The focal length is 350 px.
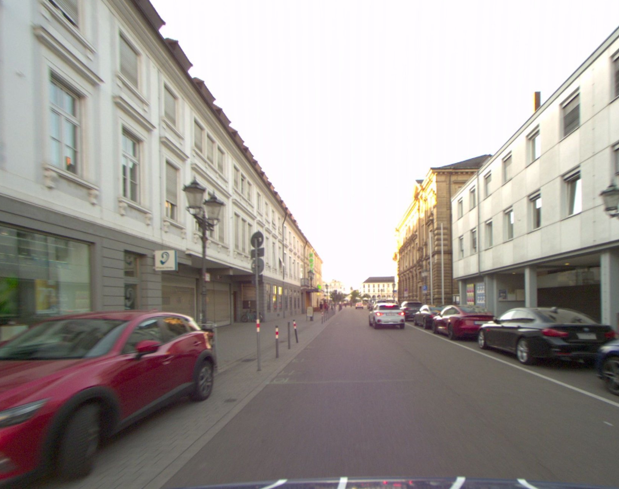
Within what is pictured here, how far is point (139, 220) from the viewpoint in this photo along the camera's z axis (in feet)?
41.4

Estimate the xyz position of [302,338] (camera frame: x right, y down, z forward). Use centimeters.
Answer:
(-31, 453, 1619)

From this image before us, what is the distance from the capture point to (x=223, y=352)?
12.3 meters

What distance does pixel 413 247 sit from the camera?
192 feet

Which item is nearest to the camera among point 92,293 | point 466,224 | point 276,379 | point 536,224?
point 276,379

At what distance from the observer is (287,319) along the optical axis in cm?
3204

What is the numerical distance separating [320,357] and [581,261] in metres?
15.2

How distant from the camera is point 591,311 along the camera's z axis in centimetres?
1725

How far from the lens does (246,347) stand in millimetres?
13568

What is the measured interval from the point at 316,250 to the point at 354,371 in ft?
192

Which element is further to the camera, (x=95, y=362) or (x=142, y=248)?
(x=142, y=248)

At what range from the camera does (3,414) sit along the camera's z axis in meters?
2.83

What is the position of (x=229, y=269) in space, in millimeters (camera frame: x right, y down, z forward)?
(-4567, 1562, 20883)

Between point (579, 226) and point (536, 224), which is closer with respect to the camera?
point (579, 226)

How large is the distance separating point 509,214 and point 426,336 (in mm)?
11879

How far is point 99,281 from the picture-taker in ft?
34.0

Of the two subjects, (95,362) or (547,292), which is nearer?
(95,362)

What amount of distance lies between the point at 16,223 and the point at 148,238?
190 inches

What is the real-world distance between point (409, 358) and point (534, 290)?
14.1m

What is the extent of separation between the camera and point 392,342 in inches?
517

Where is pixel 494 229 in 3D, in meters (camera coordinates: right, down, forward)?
(13.08, -1.04, 23.71)

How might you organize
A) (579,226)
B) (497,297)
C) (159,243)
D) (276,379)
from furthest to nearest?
1. (497,297)
2. (579,226)
3. (159,243)
4. (276,379)

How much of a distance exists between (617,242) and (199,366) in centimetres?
1525
